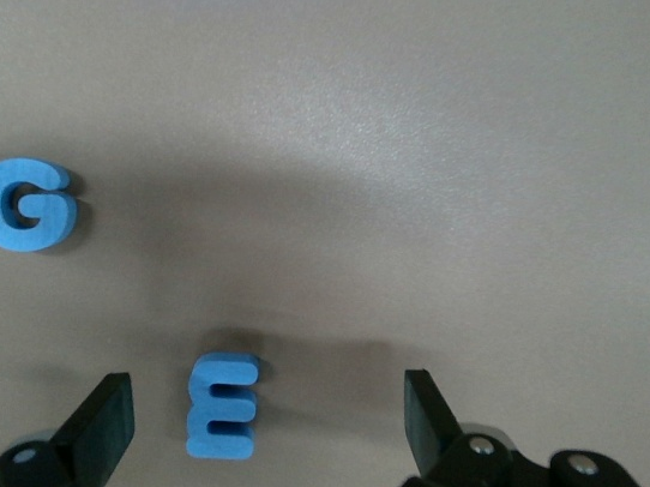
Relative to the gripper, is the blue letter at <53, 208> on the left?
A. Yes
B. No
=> A. Yes
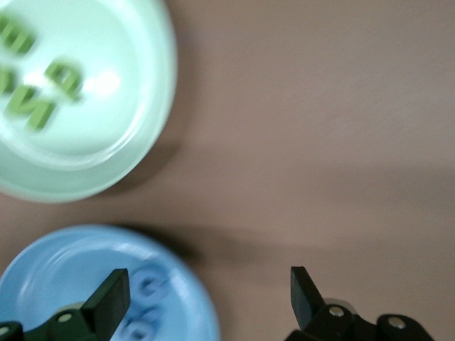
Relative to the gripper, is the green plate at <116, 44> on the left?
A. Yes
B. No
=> A. Yes
